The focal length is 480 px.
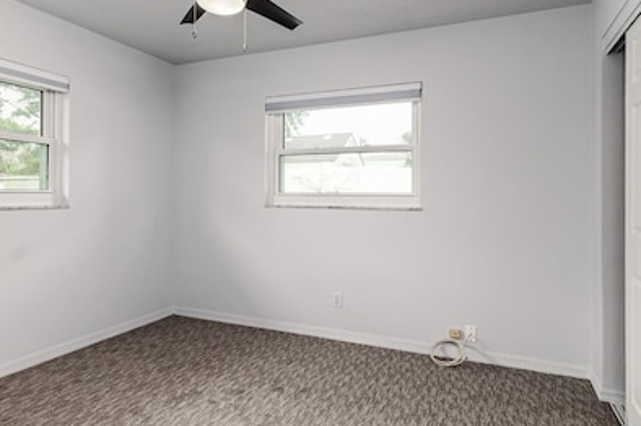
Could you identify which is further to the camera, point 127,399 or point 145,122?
point 145,122

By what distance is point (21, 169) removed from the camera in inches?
128

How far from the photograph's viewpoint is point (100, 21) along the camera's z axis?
3.42 metres

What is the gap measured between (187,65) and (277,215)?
1.75m

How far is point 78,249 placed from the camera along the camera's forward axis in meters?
3.61

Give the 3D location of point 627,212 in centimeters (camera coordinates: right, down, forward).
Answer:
(157, -1, 267)

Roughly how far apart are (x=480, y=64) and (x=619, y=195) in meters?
1.29

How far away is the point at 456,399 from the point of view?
9.89 ft

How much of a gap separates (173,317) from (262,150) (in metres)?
1.83

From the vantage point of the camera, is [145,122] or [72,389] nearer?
[72,389]

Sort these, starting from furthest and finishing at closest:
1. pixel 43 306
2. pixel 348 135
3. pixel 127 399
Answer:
pixel 348 135 > pixel 43 306 > pixel 127 399

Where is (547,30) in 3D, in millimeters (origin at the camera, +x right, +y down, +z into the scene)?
(1539, -1261, 3436)

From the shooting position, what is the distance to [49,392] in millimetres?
2841

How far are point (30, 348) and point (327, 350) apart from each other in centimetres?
215

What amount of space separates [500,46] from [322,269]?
2.17m

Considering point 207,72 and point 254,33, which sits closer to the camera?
point 254,33

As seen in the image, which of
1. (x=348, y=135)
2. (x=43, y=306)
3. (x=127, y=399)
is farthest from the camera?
(x=348, y=135)

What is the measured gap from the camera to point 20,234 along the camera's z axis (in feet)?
10.3

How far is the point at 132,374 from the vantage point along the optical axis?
318 centimetres

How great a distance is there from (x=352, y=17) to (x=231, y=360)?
2630mm

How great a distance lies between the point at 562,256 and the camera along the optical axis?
3485mm

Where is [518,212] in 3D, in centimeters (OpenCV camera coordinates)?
(138, -1, 357)

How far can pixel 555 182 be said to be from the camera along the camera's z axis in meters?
3.48
